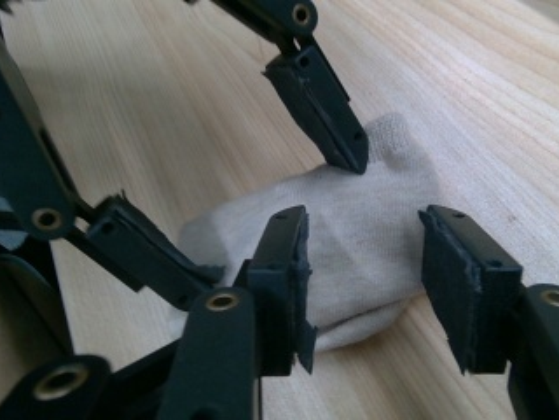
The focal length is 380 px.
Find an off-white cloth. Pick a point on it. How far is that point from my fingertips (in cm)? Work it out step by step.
Where the fingertips would meet: pixel (363, 232), depth ≈ 11.2 cm
Off-white cloth: pixel (365, 240), depth ≈ 10.1 cm
Forward = object depth - fingertip depth = 10.1 - 11.2 = -1.1 cm
Right of the fingertips ≈ 0.0 cm
Down from the fingertips ≈ 0.2 cm
Straight-line distance = √(forward² + right² + down²) = √((-1.1)² + 0.0² + 0.2²) = 1.1 cm
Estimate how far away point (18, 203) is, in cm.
7.9
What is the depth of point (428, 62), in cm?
17.2
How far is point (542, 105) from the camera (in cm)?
15.1
